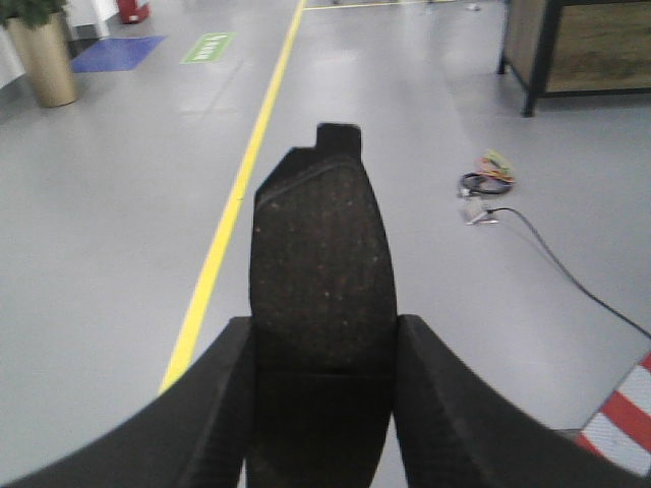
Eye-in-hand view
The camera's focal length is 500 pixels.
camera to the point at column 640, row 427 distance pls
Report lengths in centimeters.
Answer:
79.8 centimeters
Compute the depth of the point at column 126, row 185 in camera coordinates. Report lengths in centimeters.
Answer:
224.9 centimeters
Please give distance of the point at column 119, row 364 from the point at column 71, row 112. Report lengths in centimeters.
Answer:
213.1 centimeters
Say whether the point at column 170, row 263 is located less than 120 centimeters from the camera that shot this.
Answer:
no
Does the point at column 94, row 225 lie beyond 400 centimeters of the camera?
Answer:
no
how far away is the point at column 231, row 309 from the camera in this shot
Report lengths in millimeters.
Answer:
1570 millimeters
